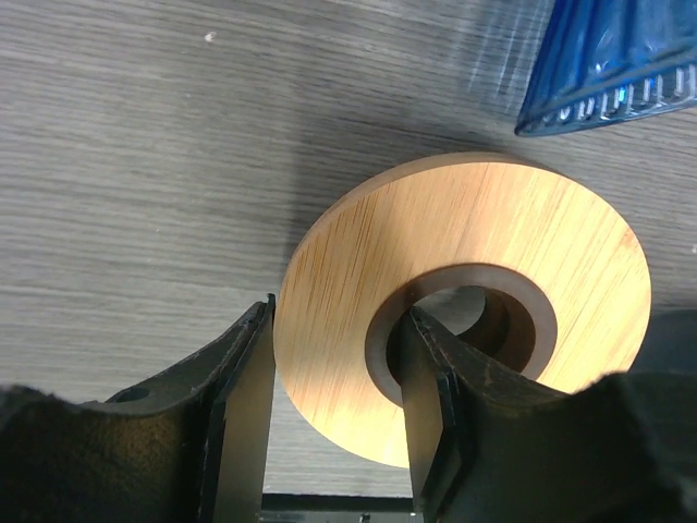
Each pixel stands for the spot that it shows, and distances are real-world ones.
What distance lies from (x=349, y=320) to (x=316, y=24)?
0.292 feet

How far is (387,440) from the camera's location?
15.4cm

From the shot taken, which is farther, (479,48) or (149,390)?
(479,48)

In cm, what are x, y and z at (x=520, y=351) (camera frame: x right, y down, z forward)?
(5.7, 3.0, 14.3)

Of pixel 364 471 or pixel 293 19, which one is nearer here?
pixel 293 19

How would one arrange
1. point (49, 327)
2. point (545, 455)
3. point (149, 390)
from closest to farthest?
point (545, 455) < point (149, 390) < point (49, 327)

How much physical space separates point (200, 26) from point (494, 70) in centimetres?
9.2

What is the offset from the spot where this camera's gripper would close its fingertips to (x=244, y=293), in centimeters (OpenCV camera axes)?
(-3.8, -0.6, 1.9)

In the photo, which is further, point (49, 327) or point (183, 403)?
point (49, 327)

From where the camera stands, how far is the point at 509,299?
13.8 cm

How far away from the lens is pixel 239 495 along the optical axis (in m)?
0.089

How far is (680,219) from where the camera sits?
0.559 ft

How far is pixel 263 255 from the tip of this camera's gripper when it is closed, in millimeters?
38

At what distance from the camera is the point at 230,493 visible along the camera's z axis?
82 millimetres

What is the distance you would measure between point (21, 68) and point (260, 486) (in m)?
0.139

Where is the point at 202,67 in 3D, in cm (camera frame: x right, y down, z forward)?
(-4.5, -6.0, 12.9)

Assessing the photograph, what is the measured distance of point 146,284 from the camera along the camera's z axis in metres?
0.163

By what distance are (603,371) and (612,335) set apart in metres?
0.015

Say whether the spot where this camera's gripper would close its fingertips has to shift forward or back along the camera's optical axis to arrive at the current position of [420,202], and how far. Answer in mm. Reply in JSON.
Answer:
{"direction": "back", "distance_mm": 36}

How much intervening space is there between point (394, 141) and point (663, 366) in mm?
149

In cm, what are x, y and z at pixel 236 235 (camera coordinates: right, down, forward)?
(-4.1, -1.0, 15.7)

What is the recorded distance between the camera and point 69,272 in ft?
0.517

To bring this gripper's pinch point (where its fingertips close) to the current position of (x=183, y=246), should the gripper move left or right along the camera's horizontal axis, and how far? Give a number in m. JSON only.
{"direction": "left", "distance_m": 0.058}

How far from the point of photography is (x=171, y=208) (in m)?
0.150

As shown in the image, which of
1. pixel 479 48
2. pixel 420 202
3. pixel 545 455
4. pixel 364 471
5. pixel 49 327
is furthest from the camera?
pixel 364 471

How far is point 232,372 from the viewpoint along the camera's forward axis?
0.284 feet

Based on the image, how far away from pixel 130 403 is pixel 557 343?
123 millimetres
